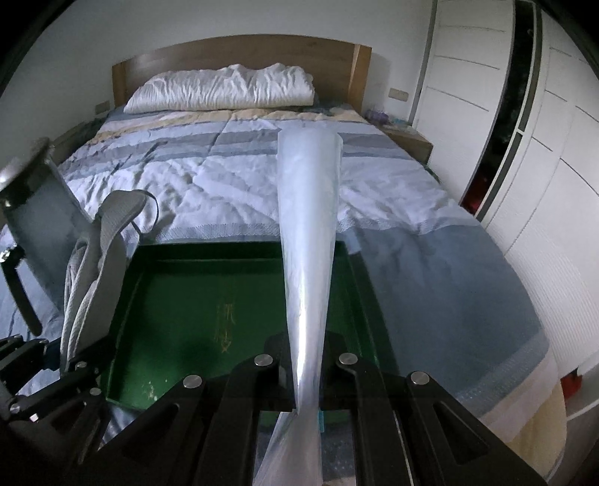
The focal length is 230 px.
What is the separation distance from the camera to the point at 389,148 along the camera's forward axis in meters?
0.73

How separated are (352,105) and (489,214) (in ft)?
3.81

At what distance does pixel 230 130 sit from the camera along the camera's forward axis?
756 millimetres

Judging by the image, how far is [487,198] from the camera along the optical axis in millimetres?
1003

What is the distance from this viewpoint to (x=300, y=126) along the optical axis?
2.725 ft

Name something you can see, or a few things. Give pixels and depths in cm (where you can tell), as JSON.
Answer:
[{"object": "clear plastic bag", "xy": [311, 232]}, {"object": "white pillow", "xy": [221, 90], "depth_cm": 87.5}, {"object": "green tray", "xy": [210, 295], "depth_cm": 27.4}, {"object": "bed", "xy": [232, 176], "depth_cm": 47.6}]

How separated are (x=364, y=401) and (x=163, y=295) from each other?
288 millimetres

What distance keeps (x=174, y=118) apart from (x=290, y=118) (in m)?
0.60

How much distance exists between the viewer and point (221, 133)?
73.3 centimetres

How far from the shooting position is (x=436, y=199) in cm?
49.0

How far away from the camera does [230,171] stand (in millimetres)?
499

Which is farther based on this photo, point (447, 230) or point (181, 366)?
point (447, 230)

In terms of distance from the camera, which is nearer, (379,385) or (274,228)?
(379,385)

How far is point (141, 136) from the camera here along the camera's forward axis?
29.27 inches

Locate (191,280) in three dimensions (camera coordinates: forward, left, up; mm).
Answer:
(286, 149, -31)

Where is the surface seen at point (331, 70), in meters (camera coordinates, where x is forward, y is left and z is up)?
(1.170, -0.202, 1.251)

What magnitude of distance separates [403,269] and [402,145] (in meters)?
1.39

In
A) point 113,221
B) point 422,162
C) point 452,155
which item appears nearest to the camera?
point 113,221
